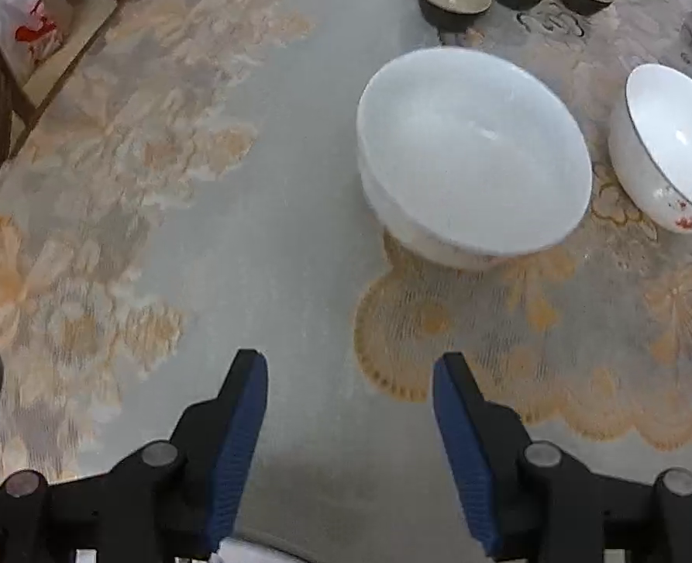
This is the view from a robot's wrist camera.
Measure the table at (181, 145) to pixel (508, 384), straight line.
[A] 238 mm
[B] 126 mm
A

Along the viewing direction, how far away is the table at (181, 145)?
[A] 272 mm
[B] 383 mm
A

Pixel (318, 1) vs pixel (508, 384), which is nearer the lens?
[A] pixel (318, 1)
[B] pixel (508, 384)
B

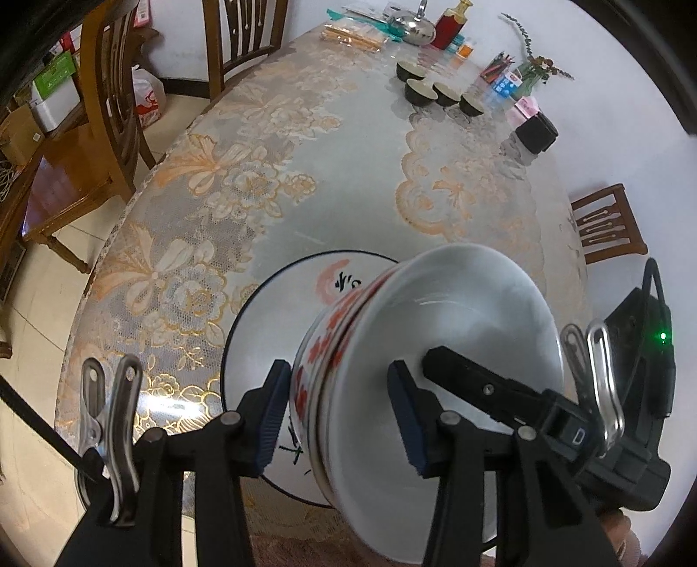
Measure pixel (177, 130) to the black box at (536, 131), straight line.
[A] 465 mm
[B] 841 mm
[C] 1523 mm
C

Along the viewing direction, how far away is pixel (177, 130)?
[A] 1001 mm
[B] 538 mm
[C] 289 mm
A

The black box at (536, 131) vs pixel (445, 295), which is nearer the lens?
[A] pixel (445, 295)
[B] the black box at (536, 131)
A

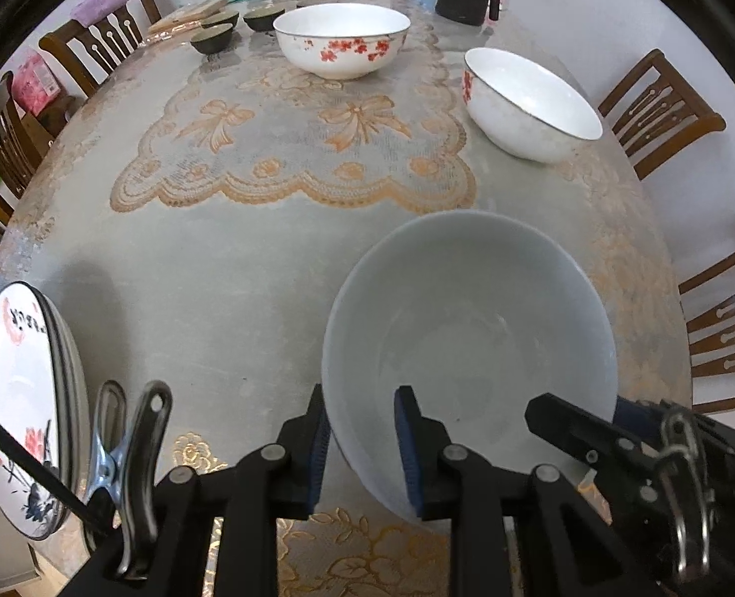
Measure the big white bowl at (468, 344) to pixel (390, 228), straight line.
[A] 85 mm
[B] 37 mm
[C] 24 mm
[D] 56 mm
A

Along the viewing direction, how far away is pixel (390, 228)?
[A] 80 mm
[B] 122 mm
[C] 283 mm
[D] 186 mm
D

The big white bowl at (468, 344) vs pixel (367, 196), which is nearer the lens?
[A] pixel (367, 196)
[B] the big white bowl at (468, 344)
B

